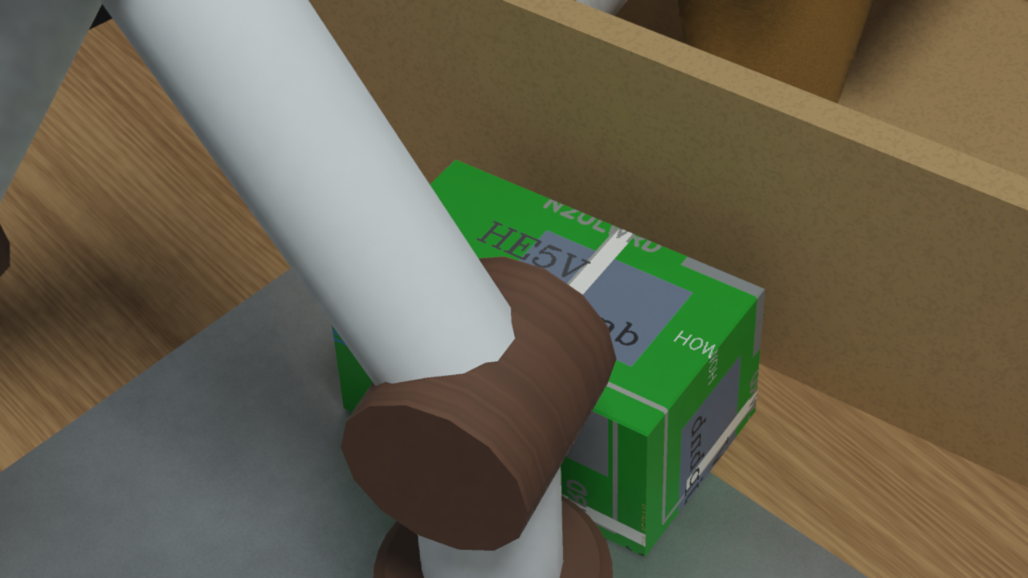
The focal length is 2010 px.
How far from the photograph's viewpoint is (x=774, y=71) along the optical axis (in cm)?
78.9

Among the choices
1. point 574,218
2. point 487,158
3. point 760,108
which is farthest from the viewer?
point 487,158

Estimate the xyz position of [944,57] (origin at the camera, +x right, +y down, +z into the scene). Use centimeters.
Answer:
(18.2, -9.8, 85.1)

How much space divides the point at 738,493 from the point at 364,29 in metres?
0.222

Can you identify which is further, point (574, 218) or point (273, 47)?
point (574, 218)

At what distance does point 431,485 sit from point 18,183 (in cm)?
33.0

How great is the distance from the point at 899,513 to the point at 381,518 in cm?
17.6

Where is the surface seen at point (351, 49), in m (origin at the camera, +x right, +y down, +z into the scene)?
(-0.062, -0.091, 0.764)

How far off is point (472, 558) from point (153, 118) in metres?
0.325

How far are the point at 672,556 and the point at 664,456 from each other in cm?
4.3

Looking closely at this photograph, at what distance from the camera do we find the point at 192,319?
76.0 cm

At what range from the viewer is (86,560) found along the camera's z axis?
26.80 inches

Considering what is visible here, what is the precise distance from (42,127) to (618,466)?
32.7 centimetres

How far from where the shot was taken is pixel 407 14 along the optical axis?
73.2 centimetres

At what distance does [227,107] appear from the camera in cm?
50.5

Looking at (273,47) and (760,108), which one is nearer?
(273,47)

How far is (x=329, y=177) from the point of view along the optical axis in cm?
51.6

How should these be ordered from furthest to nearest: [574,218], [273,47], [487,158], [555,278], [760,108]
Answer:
[487,158]
[574,218]
[760,108]
[555,278]
[273,47]

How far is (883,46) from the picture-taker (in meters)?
0.858

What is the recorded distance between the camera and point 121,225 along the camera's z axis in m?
0.799

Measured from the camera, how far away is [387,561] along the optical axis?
2.075 feet

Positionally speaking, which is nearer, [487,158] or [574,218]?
[574,218]

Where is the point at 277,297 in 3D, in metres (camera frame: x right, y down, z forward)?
(-0.090, 0.003, 0.767)
